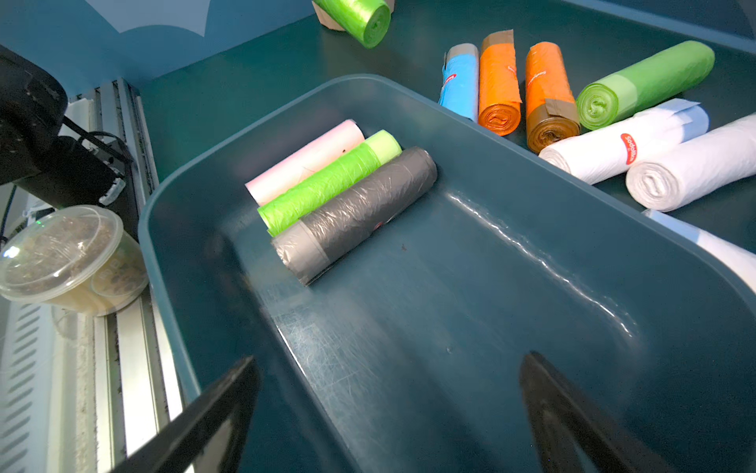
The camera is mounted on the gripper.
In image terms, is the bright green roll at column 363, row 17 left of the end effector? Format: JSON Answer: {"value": true}
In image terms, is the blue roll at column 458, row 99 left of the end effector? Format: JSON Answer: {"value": false}
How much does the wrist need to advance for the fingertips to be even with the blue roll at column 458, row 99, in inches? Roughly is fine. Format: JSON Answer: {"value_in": 11}
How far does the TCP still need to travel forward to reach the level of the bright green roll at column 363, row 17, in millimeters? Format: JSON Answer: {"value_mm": 274}
